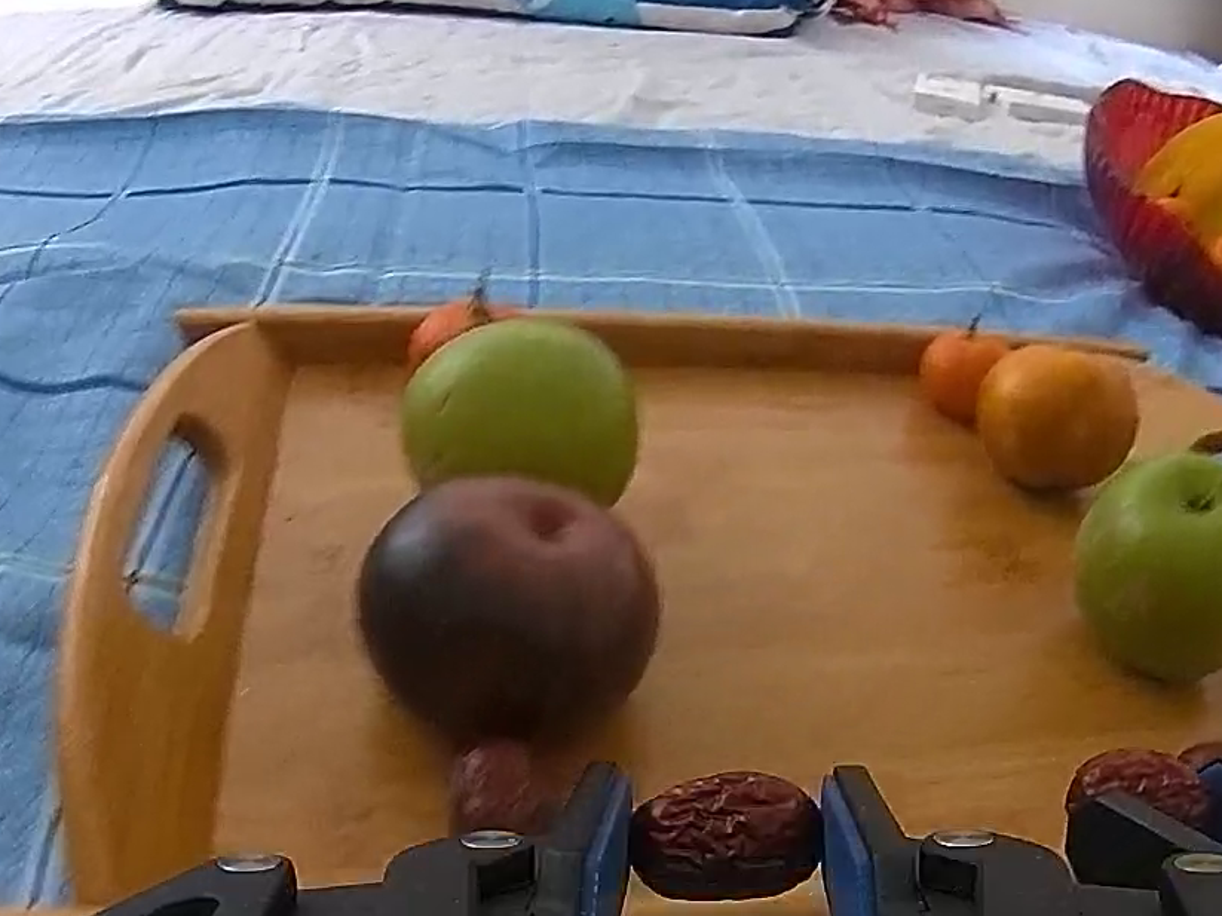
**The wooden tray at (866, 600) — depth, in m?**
Its depth is about 0.300 m.

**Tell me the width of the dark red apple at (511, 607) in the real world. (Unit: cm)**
6.3 cm

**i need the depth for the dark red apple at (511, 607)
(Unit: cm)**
The depth is 21.5 cm.

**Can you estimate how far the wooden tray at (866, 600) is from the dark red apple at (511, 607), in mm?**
Around 117 mm.

